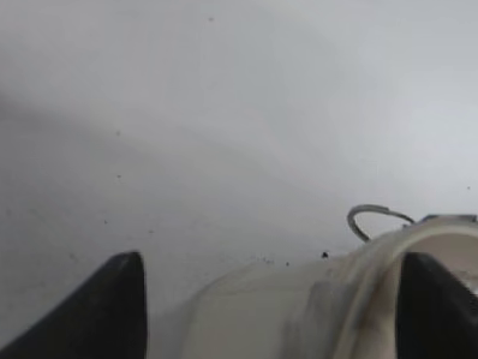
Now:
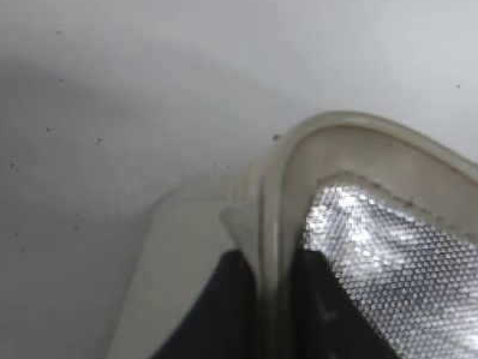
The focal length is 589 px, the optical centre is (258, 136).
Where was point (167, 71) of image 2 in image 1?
[211, 169]
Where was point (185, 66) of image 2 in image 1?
[227, 165]
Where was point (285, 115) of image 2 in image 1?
[315, 211]
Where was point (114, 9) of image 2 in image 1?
[166, 113]
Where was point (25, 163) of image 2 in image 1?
[82, 253]
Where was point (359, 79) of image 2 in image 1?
[380, 180]
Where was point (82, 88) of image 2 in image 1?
[135, 183]
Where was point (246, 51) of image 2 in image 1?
[281, 152]
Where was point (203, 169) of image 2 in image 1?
[242, 261]
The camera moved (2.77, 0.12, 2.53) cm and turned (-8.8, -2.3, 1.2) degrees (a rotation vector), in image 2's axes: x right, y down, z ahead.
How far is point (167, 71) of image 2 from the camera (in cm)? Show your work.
Match in image 1: (211, 169)
Lens distortion: small
Without the rotation = (211, 169) rotated by (8.8, 2.3, -1.2) degrees = (234, 79)
Parallax in x = 234 - 167 = 67 px
Pixels from centre = 234 - 258 = -24 px
Depth = (focal length * move right - pixels from centre * move ahead) / parallax = (589 * 2.77 - (-24) * 2.53) / 67 = (1631.53 - (-60.72)) / 67 = 1692.25 / 67 = 25.3 cm
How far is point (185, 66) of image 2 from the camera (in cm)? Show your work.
Match in image 1: (227, 165)
Lens distortion: small
Without the rotation = (227, 165) rotated by (8.8, 2.3, -1.2) degrees = (250, 75)
Parallax in x = 250 - 185 = 65 px
Pixels from centre = 250 - 258 = -8 px
Depth = (focal length * move right - pixels from centre * move ahead) / parallax = (589 * 2.77 - (-8) * 2.53) / 65 = (1631.53 - (-20.24)) / 65 = 1651.77 / 65 = 25.4 cm
